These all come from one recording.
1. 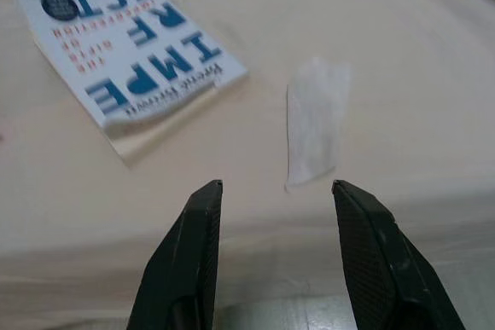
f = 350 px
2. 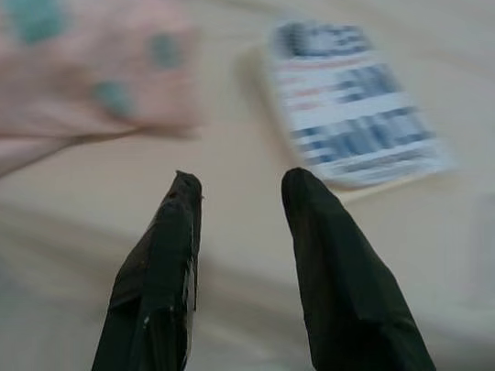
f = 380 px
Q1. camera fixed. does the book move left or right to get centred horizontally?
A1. Left

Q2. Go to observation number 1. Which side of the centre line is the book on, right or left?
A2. Left

